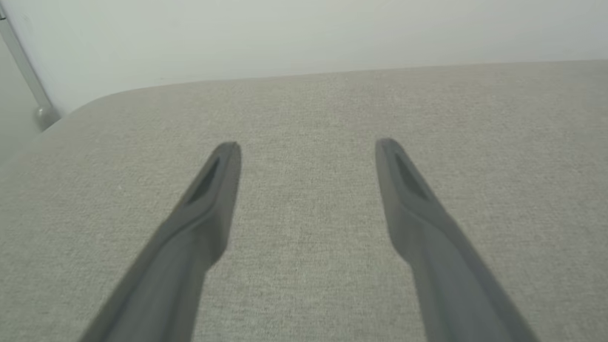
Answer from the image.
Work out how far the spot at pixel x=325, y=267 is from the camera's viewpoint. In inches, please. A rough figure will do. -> It's 10 inches away.
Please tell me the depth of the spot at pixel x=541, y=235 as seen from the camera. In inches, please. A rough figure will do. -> 9 inches or so.
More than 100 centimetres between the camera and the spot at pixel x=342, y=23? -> No.
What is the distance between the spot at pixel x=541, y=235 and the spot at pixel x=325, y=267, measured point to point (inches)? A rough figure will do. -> Just about 6 inches.
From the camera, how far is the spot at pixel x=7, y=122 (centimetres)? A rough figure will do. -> It's about 75 centimetres away.
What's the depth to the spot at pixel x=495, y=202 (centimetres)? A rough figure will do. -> I'd say 26 centimetres.
